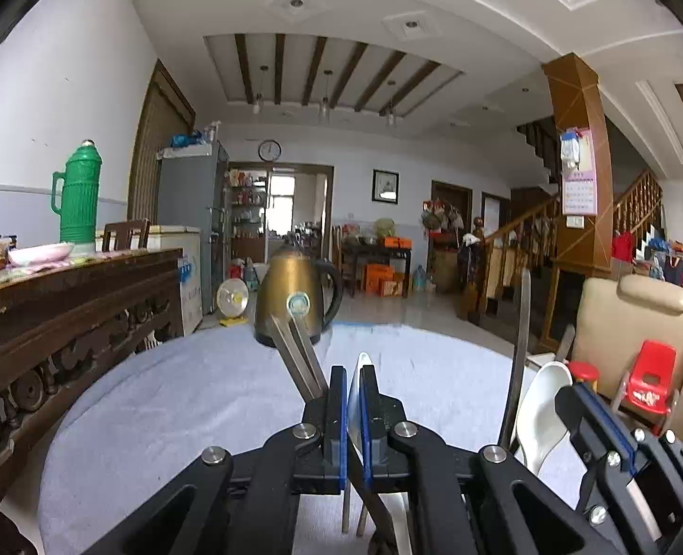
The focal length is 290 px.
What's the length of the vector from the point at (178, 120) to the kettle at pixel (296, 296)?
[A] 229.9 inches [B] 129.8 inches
[B] 129.8 inches

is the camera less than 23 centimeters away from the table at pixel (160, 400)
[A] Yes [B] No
[B] No

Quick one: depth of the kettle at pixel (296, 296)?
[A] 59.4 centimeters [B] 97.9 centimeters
[A] 59.4 centimeters

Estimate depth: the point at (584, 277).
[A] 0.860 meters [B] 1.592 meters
[B] 1.592 meters

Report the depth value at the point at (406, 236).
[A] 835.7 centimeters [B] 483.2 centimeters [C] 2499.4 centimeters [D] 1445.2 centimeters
[B] 483.2 centimeters

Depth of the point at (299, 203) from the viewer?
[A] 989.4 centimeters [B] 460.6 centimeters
[B] 460.6 centimeters

